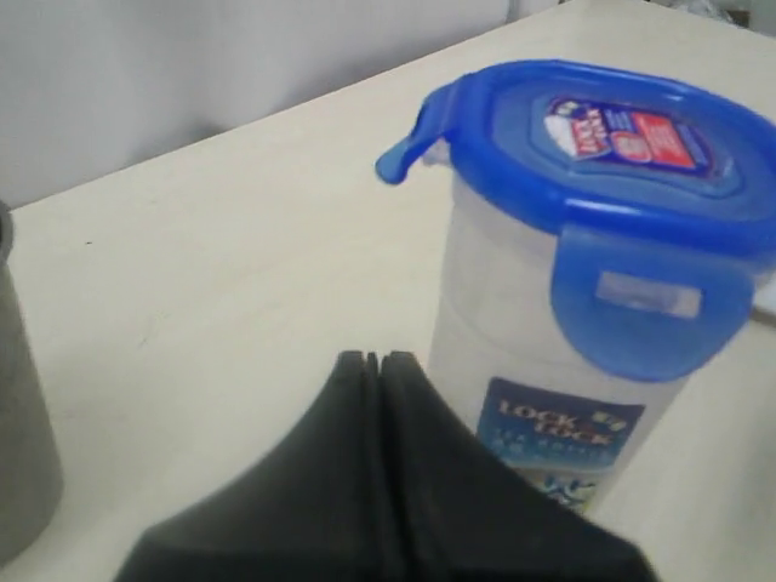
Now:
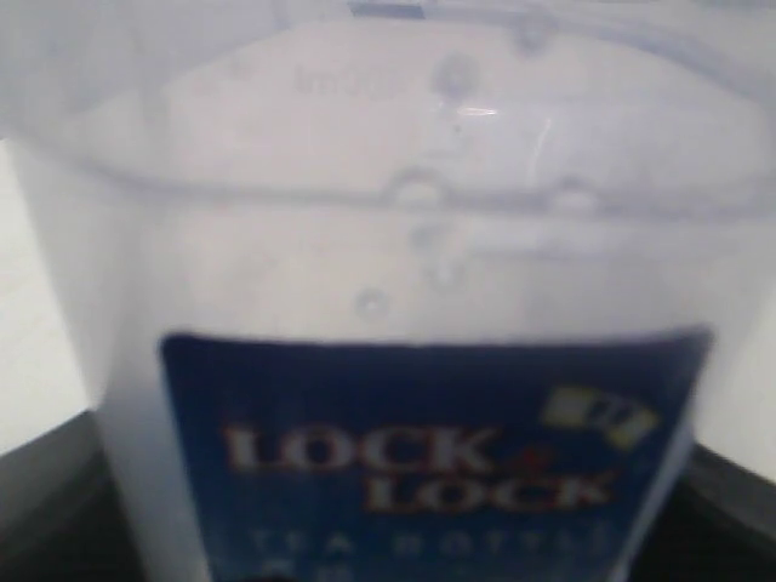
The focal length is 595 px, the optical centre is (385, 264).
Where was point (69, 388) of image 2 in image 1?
[367, 318]
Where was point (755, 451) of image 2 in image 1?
out of view
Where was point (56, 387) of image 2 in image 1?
[360, 315]
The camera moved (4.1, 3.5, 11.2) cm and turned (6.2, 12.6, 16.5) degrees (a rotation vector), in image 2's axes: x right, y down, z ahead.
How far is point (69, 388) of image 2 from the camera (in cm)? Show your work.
Match in image 1: (367, 318)
Lens distortion: small
With the camera's turn undone = (367, 318) rotated by (-6.2, -12.6, -16.5) degrees = (260, 408)
Disparity in x = 260 - 69 = 191 px
Pixels from centre = 260 - 385 = -125 px
Depth = (focal length * move right - pixels from centre * move ahead) / disparity = (595 * 4.1 - (-125) * 11.2) / 191 = (2439.5 - (-1400)) / 191 = 3839.5 / 191 = 20.1 cm
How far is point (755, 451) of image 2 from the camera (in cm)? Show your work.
Match in image 1: out of view, so can't triangulate
Depth: about 17.6 cm
